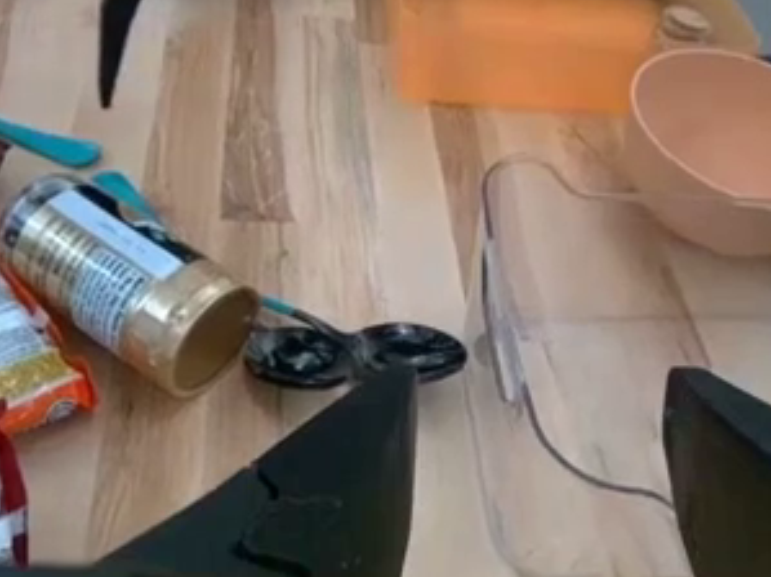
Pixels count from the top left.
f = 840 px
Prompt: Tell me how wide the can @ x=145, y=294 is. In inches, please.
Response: 2.3 in

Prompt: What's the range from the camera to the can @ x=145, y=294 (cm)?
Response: 35.7 cm

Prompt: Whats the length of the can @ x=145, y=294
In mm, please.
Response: 119 mm

